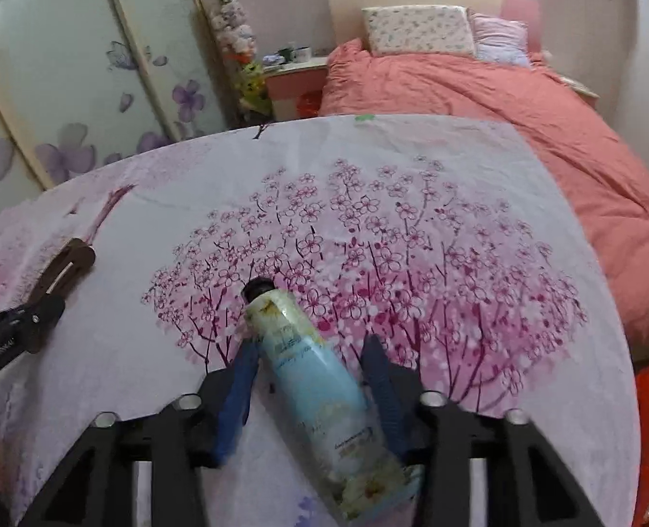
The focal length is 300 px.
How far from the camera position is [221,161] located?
0.25m

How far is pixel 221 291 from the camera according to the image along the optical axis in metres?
0.15

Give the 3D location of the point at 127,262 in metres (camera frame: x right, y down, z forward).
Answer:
(-0.145, -0.002, 0.184)

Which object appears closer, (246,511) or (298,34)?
(246,511)

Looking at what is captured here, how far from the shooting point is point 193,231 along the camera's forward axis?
0.629ft

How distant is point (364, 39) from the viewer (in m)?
1.41

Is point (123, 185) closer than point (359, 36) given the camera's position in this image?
Yes

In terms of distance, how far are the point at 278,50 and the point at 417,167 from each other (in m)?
2.00

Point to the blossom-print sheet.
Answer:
(479, 190)

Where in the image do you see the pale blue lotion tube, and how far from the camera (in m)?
(312, 367), 0.099 m

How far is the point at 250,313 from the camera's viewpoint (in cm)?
12.2

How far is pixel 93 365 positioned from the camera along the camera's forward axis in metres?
0.13

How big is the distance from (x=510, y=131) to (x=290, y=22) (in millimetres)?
1924

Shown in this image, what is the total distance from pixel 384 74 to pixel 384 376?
53.31 inches

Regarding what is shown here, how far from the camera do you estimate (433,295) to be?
13.7cm

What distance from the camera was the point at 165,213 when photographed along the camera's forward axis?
0.702ft

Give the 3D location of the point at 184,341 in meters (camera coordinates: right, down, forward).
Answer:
(-0.073, 0.040, 0.138)

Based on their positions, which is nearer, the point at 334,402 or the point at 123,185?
the point at 334,402

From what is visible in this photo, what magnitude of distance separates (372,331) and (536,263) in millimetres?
105
